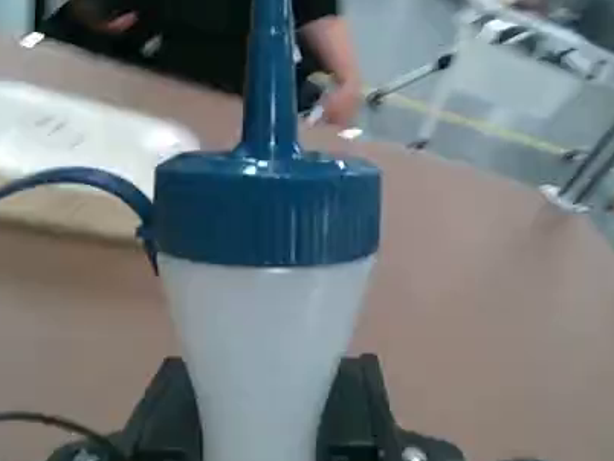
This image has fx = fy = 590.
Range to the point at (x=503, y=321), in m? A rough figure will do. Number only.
0.66
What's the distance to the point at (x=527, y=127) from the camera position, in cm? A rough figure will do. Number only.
340
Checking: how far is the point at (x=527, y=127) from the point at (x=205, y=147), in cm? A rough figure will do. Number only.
310
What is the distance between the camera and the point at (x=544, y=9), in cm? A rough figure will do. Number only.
249
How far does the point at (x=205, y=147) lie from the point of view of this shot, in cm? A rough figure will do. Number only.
68
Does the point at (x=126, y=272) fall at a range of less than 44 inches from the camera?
Yep
